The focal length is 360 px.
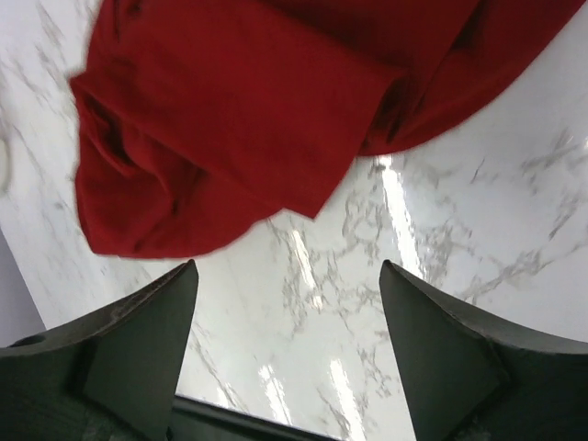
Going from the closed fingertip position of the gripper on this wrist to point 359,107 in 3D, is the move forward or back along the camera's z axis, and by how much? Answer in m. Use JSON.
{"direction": "forward", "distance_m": 0.029}

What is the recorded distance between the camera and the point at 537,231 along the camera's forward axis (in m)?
0.18

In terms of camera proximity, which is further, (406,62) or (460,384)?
(406,62)

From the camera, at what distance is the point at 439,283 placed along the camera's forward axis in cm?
22.1

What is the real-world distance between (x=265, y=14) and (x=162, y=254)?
0.21 meters

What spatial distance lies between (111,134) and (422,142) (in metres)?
0.22

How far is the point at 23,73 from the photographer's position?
1.425 ft

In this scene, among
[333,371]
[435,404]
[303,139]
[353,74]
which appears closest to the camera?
[435,404]

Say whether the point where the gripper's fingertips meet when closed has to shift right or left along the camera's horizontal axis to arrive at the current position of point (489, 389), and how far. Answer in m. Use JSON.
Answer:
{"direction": "right", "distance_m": 0.039}

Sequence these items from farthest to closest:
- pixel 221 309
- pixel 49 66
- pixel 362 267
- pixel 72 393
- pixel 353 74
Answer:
pixel 49 66, pixel 221 309, pixel 362 267, pixel 353 74, pixel 72 393

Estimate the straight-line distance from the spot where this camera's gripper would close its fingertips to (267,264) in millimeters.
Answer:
152

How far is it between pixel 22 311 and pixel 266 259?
68.9cm

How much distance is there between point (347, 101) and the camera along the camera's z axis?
180 millimetres

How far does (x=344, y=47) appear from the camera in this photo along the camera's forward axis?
17.3 centimetres

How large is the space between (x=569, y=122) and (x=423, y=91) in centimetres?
6.7

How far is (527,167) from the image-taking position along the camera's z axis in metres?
0.18

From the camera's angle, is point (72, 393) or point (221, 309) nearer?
point (72, 393)

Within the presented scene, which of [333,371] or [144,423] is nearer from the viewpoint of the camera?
[144,423]

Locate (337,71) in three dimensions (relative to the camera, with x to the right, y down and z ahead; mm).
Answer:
(22, -74, 175)

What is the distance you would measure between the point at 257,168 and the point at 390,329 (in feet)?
0.44

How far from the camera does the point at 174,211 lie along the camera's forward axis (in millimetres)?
268

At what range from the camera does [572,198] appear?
0.559ft

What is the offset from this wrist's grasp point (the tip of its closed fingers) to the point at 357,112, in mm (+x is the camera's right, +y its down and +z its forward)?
(35, -76, 31)

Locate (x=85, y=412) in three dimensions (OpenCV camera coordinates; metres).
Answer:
(-0.040, 0.037, 0.069)

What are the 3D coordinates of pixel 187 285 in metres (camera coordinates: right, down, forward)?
(-0.039, 0.024, 0.132)

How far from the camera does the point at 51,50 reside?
15.14 inches

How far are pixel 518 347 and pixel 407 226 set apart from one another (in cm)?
16.2
